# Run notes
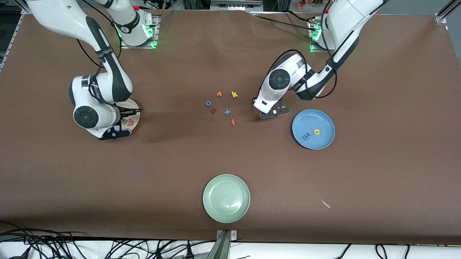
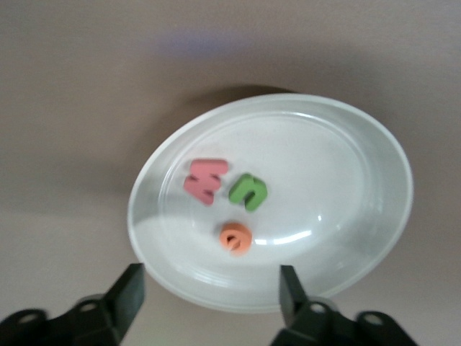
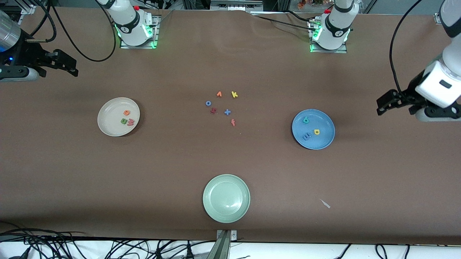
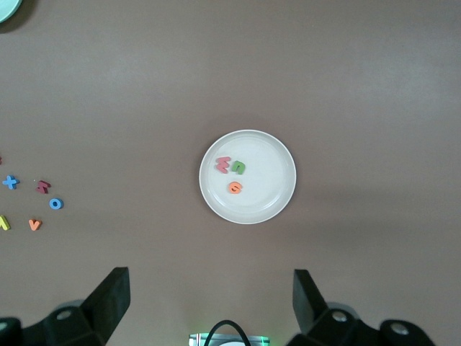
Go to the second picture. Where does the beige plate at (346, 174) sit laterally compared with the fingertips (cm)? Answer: 9.5 cm to the right
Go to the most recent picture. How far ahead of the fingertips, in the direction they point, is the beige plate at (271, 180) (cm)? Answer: 43.1 cm
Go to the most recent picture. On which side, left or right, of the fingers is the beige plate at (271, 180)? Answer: right
